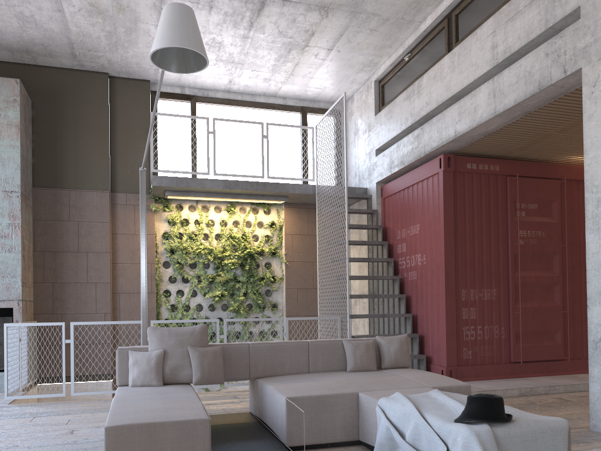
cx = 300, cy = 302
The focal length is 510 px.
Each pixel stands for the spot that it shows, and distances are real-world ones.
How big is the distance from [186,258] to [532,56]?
604 centimetres

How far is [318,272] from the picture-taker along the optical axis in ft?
28.4

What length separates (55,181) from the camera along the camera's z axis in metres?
8.33

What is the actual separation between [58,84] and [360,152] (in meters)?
5.18

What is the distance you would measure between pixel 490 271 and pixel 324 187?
2.91m

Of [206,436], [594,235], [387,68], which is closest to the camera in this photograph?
[206,436]

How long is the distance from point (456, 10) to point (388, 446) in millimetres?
5780

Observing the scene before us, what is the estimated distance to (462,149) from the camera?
6.99m

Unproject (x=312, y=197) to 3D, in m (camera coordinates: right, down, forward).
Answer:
(0.21, -1.86, 9.03)

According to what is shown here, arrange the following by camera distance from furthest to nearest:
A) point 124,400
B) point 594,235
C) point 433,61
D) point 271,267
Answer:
1. point 271,267
2. point 433,61
3. point 594,235
4. point 124,400

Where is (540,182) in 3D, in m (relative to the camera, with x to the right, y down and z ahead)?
(3.46, -1.74, 7.42)

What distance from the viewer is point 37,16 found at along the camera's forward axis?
6.94m

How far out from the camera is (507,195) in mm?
7302

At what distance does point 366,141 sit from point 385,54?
1445 mm

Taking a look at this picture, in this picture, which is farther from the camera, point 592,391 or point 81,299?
point 81,299

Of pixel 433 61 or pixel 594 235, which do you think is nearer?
pixel 594 235

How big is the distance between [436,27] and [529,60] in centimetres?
229

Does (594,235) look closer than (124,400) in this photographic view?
No

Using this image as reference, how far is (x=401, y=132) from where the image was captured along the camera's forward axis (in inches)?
311

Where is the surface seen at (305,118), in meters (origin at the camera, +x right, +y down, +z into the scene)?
(0.10, -3.51, 9.83)

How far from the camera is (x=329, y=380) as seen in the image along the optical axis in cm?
472

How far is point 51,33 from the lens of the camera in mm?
7374

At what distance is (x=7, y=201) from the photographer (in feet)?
24.3
